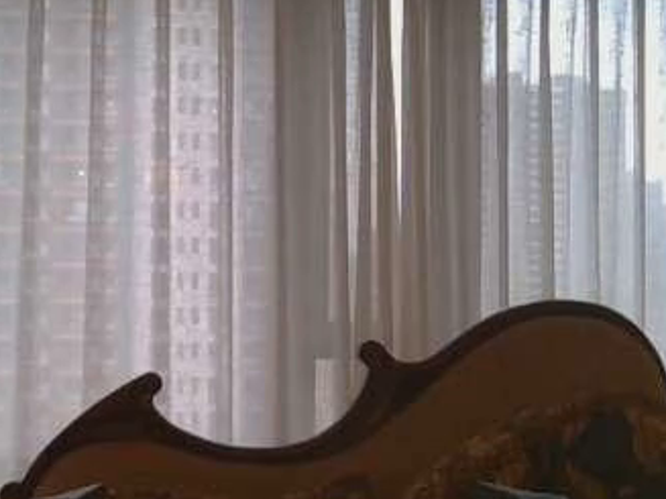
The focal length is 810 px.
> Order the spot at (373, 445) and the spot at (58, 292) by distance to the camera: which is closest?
the spot at (373, 445)
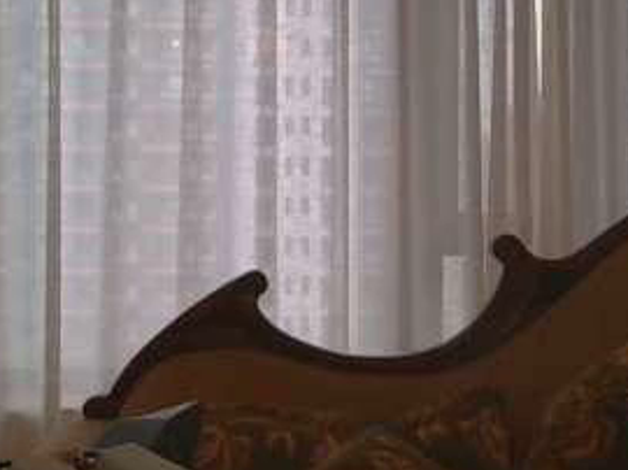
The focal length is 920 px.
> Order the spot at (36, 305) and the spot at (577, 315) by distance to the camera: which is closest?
the spot at (577, 315)
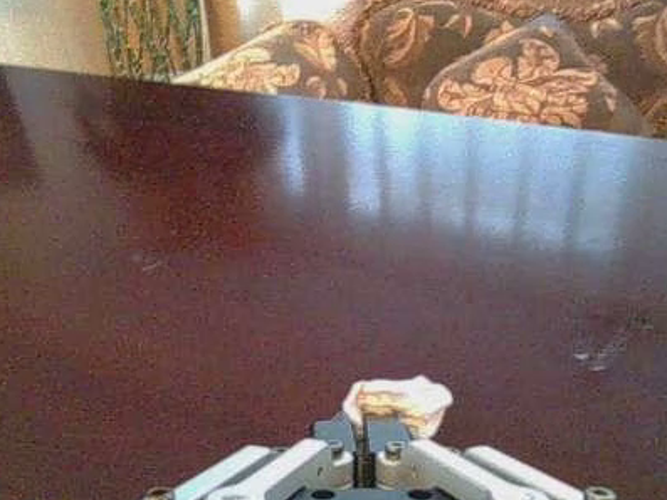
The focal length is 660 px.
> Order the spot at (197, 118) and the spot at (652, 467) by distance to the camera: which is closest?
the spot at (652, 467)
